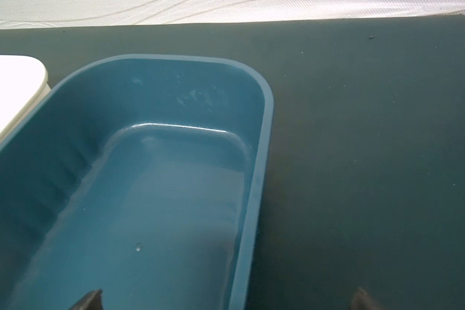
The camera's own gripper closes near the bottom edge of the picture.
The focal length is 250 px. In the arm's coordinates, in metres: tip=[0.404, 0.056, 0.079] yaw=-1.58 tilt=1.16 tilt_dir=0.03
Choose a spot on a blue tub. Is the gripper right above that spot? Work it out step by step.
Blue tub: pixel (114, 198)
Going straight down, the gripper lands at: (224, 304)
Offset right in the picture ≈ -0.093 m
Offset up in the picture ≈ 0.084 m
Picture right, in the arm's axes = (cos(yaw), sin(yaw)) = (cos(-1.58), sin(-1.58)) = (-0.009, -1.000)
Picture up, in the arm's axes = (-sin(yaw), cos(yaw)) = (1.000, -0.009)
Move = offset right × picture right + offset up × picture up = -0.093 × (-0.009, -1.000) + 0.084 × (1.000, -0.009) = (0.085, 0.092) m
Target = tip + move = (0.404, 0.056) + (0.085, 0.092) = (0.489, 0.148) m
Length of the move = √(0.085² + 0.092²) = 0.125 m
Lined up (within 0.02 m)? 0.125 ≥ 0.02, so no
